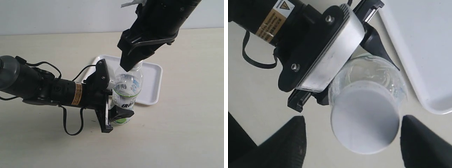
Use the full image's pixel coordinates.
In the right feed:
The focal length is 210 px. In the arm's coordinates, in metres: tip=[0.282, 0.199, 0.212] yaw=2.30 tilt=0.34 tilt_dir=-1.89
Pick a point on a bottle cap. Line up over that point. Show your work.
Bottle cap: pixel (365, 118)
Spot straight below the gripper: (354, 132)
Error right in the picture ~ 0.007 m
Error up in the picture ~ 0.009 m
Picture right, in the arm's axes = (cos(yaw), sin(yaw)) = (cos(2.30), sin(2.30)) = (-0.666, 0.746)
Picture up, in the arm's axes = (-sin(yaw), cos(yaw)) = (-0.746, -0.666)
Move = error right * picture right + error up * picture up = 0.007 * (-0.666, 0.746) + 0.009 * (-0.746, -0.666) = (-0.011, -0.001) m
Goal = tip + move = (0.282, 0.199) + (-0.011, -0.001) = (0.271, 0.198) m
Length of the move = sqrt((-0.011)**2 + (-0.001)**2) = 0.011 m
Lined up already (within 0.02 m)? 0.011 < 0.02, so yes
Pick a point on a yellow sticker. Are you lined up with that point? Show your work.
Yellow sticker: pixel (277, 14)
Spot straight below the gripper: (354, 132)
Error right in the picture ~ -0.084 m
Error up in the picture ~ 0.080 m
Picture right, in the arm's axes = (cos(yaw), sin(yaw)) = (cos(2.30), sin(2.30)) = (-0.666, 0.746)
Picture up, in the arm's axes = (-sin(yaw), cos(yaw)) = (-0.746, -0.666)
Move = error right * picture right + error up * picture up = -0.084 * (-0.666, 0.746) + 0.080 * (-0.746, -0.666) = (-0.004, -0.116) m
Goal = tip + move = (0.282, 0.199) + (-0.004, -0.116) = (0.278, 0.083) m
Length of the move = sqrt((-0.004)**2 + (-0.116)**2) = 0.116 m
Lined up (within 0.02 m)? 0.116 >= 0.02, so no
